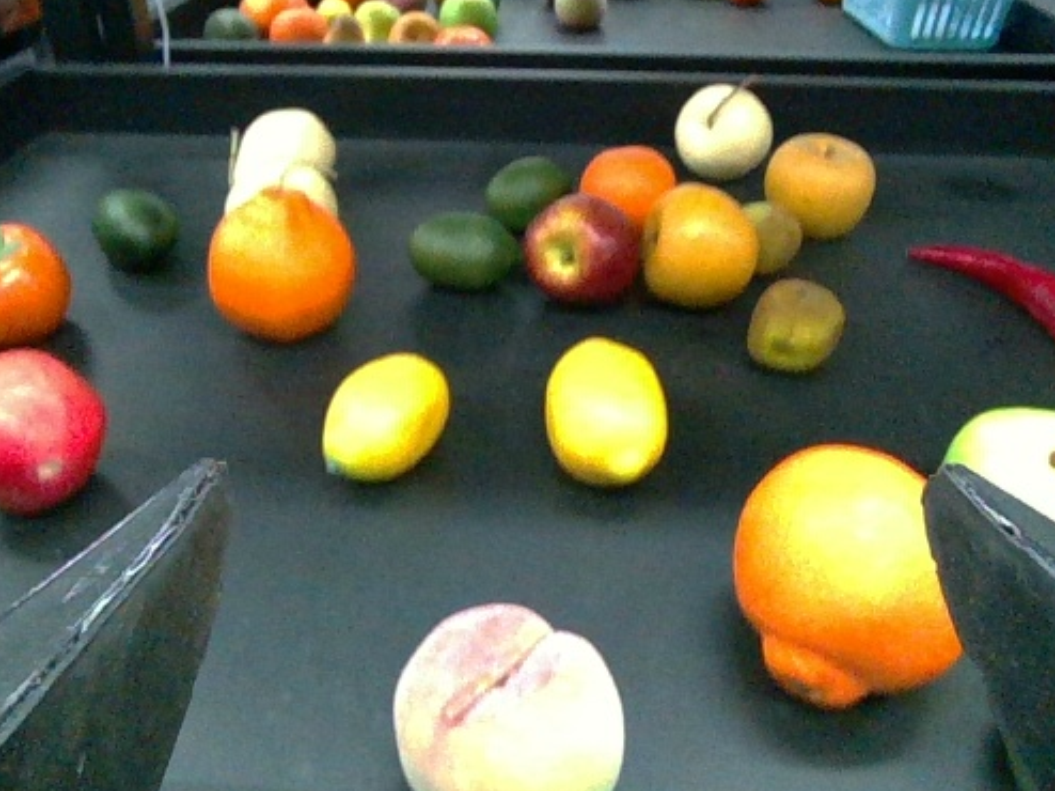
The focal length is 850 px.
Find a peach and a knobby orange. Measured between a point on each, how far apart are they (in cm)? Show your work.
Peach: at (509, 712), depth ≈ 27.6 cm
Knobby orange: at (851, 571), depth ≈ 31.9 cm
Gap across the image ≈ 13.3 cm
Depth gap = 31.9 - 27.6 = 4.3 cm
Total distance = sqrt(gap across the image^2 + depth gap^2) = sqrt(13.3^2 + 4.3^2) = 14.0 cm
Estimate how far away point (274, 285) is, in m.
0.560
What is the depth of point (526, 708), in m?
0.277
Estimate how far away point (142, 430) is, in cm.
51.5
